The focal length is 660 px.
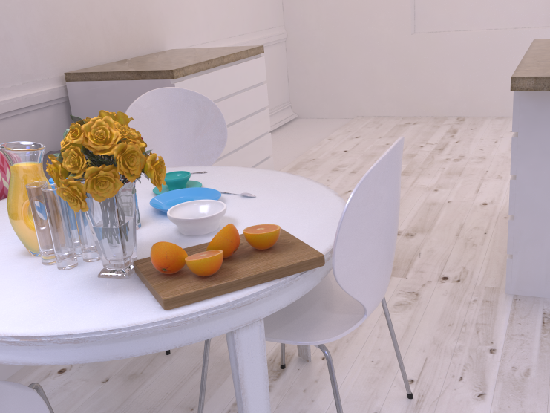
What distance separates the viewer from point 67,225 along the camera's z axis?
56.4 inches

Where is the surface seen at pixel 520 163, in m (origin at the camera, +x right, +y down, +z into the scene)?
(0.87, -0.15, 2.34)

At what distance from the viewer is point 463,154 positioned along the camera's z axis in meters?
4.48

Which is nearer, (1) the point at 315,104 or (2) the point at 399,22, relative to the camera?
(2) the point at 399,22

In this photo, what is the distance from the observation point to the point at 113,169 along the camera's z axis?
1.27m

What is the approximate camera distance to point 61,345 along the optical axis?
1203 mm

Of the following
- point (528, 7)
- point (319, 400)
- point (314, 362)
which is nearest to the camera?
point (319, 400)

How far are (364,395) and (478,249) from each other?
1221 mm

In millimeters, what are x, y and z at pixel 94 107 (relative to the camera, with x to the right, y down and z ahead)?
(-922, -506, 3387)

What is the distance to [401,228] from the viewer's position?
3256mm

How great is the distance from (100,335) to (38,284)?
0.98 ft

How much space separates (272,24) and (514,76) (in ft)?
12.8

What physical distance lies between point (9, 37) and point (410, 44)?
11.5 feet

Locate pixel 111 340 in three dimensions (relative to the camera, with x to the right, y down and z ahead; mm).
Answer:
(-300, 246, 1206)

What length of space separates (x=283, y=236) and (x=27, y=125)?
7.23ft

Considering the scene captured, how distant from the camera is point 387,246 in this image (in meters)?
1.48

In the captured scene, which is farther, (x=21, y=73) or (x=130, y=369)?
(x=21, y=73)

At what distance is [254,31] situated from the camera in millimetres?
5452

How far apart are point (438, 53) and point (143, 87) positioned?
10.3ft

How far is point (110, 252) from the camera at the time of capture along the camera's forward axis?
1.38 m

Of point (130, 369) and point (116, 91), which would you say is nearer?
point (130, 369)

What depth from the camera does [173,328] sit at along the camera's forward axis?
123 centimetres

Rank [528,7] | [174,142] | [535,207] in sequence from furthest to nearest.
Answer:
[528,7]
[174,142]
[535,207]
